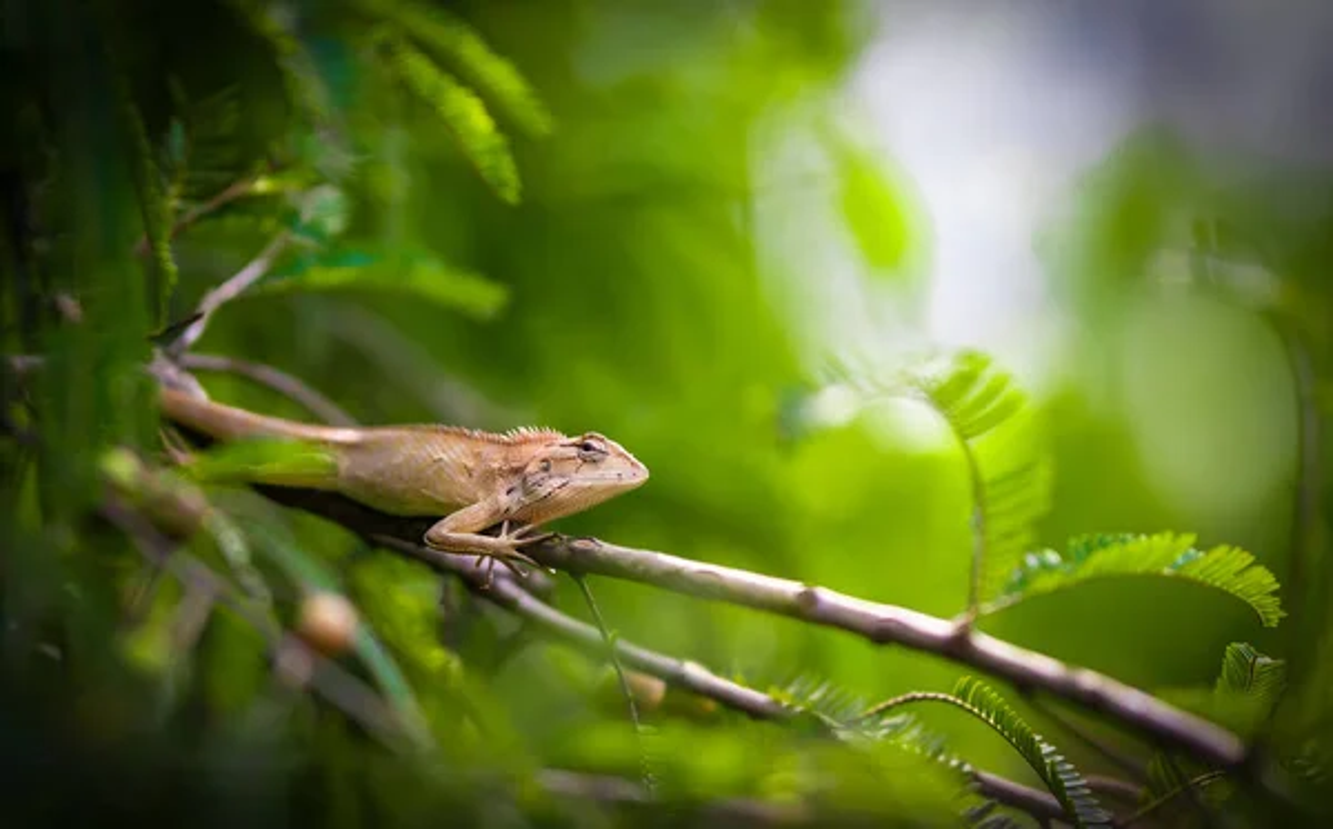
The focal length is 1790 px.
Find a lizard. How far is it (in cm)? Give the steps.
Position in the image: (441, 472)
Opposite edges: (165, 414), (645, 481)
Size in pixels = √((645 − 165)² + (481 − 414)²) = 485 px
True size ≈ 11.2 cm
Distance = focal length × true size / size in pixels = 1790 × 11.2 / 485 = 41.3 cm
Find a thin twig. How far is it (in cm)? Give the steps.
Position in the image: (814, 614)
Opposite edges: (267, 494), (1240, 741)
Size in pixels = √((1240 − 267)² + (741 − 494)²) = 1004 px
True size ≈ 18.6 cm
Distance = focal length × true size / size in pixels = 1790 × 18.6 / 1004 = 33.2 cm
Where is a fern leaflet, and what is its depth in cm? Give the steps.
Position in the image: (1145, 563)
Opposite edges: (1018, 567), (1276, 578)
Size in pixels = √((1276 − 1018)² + (578 − 567)²) = 258 px
True size ≈ 4.8 cm
Distance = focal length × true size / size in pixels = 1790 × 4.8 / 258 = 33.3 cm
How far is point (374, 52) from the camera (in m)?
0.49
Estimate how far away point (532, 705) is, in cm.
43.5
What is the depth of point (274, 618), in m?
0.48
